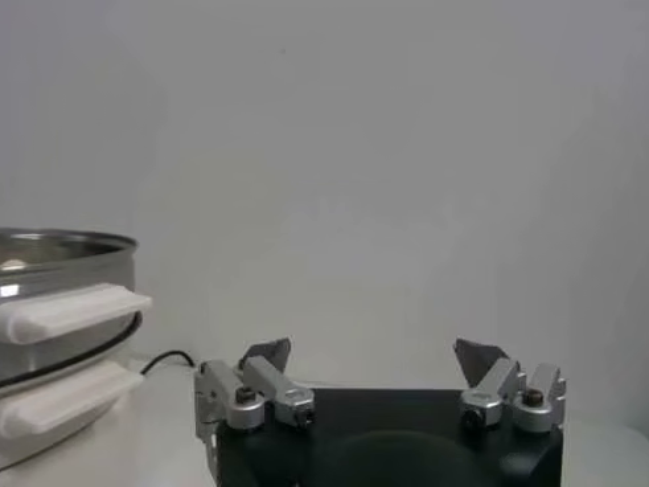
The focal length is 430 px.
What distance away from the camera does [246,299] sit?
25.44 inches

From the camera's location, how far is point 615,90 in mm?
481

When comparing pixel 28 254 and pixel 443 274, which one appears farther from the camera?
pixel 443 274

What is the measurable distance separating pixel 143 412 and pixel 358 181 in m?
0.396

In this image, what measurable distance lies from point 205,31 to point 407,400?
623 millimetres

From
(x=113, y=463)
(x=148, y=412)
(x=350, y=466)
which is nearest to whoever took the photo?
(x=350, y=466)

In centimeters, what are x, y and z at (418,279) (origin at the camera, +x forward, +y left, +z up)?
(57.2, -12.6, -4.9)

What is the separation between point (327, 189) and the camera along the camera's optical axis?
595mm

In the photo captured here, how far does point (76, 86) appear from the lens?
2.271 ft

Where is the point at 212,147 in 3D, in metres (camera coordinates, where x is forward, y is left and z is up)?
(0.638, 0.161, 0.138)

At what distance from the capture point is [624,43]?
47.3 centimetres

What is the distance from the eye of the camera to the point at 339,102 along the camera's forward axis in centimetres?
57.8

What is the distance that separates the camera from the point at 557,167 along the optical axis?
0.507 meters

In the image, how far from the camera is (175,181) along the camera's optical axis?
660 mm

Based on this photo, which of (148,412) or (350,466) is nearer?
(350,466)

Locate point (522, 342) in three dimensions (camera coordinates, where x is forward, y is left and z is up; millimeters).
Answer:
(542, -257, -127)

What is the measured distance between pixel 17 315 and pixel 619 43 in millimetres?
623

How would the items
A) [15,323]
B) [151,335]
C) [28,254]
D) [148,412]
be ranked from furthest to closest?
[151,335] > [148,412] > [28,254] > [15,323]

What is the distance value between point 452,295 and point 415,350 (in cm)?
9.1

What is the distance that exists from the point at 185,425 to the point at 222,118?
0.407m

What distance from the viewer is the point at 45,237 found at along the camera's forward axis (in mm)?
484

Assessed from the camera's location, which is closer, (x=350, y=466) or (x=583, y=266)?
(x=350, y=466)

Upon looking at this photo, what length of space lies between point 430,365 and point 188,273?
1.248 ft
